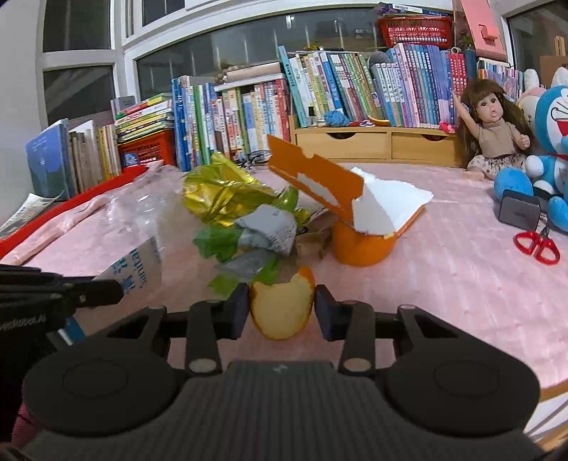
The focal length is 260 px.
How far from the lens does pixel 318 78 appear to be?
63.5cm

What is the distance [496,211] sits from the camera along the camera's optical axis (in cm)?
30.5

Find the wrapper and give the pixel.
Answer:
(138, 261)

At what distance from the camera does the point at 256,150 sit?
0.75 m

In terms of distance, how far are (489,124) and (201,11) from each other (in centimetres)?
96.5

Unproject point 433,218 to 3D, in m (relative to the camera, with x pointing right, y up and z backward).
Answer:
(0.201, 0.010, -0.310)

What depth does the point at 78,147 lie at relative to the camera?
571 millimetres

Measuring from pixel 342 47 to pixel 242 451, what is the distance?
101.0 centimetres

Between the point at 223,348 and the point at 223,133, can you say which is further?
the point at 223,133

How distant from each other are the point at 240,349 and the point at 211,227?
4.27 inches

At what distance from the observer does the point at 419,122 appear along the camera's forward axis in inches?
22.86

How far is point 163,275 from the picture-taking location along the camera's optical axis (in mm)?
263

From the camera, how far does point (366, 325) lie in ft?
0.25

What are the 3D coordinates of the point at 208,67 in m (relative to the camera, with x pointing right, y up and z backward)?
(-0.295, 0.642, -0.905)

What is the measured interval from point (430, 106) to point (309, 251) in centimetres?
58.7

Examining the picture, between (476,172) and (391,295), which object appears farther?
(476,172)

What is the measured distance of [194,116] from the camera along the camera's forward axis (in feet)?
2.31

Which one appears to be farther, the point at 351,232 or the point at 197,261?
the point at 197,261
